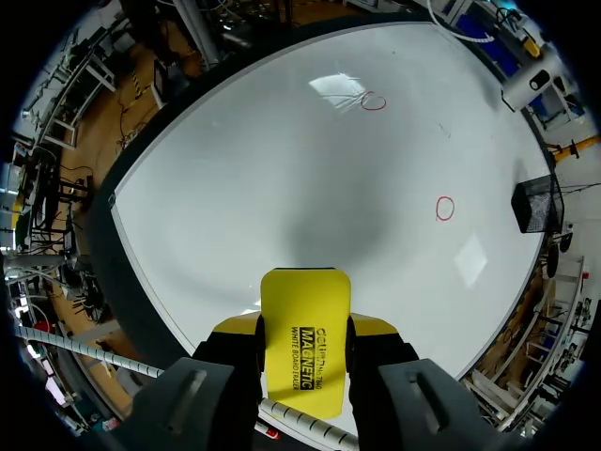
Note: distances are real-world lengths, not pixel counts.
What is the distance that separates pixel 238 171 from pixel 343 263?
0.144 m

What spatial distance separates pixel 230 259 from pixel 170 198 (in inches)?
4.29

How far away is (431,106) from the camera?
0.201 metres

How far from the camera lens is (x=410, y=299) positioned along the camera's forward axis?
189mm

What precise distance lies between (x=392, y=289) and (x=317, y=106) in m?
0.223

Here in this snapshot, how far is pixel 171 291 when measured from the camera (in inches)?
7.48

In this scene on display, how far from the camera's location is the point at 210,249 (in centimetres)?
19.2

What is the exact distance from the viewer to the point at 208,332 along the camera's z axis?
188 millimetres

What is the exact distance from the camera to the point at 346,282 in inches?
3.90

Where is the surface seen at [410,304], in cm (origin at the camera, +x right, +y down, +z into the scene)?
(11.8, 8.4, 18.9)

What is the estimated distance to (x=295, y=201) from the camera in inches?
7.66

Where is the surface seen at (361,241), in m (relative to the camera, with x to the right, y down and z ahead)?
(0.056, 0.011, 0.192)

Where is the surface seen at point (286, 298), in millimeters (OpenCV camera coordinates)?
(-9, 34, 94)

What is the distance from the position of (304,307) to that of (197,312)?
0.165m

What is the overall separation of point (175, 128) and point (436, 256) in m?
0.370

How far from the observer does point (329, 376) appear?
85 millimetres

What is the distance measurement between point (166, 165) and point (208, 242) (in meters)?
0.121

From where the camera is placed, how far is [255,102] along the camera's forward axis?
201mm
